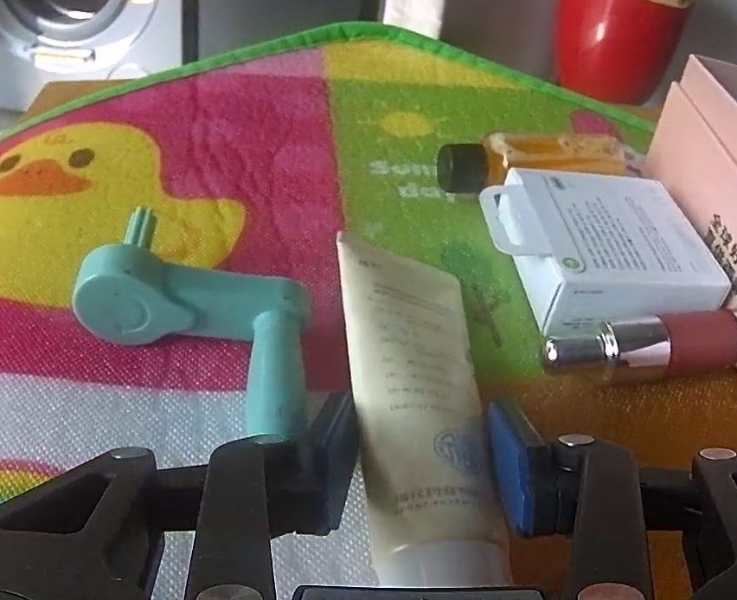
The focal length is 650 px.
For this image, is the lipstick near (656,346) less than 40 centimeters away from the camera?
Yep.
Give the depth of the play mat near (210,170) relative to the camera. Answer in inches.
10.3
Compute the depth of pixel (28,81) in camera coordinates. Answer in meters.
1.245
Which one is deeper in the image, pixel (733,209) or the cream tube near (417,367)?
pixel (733,209)
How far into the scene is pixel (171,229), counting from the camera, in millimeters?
230
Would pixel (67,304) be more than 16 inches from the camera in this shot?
Nope.
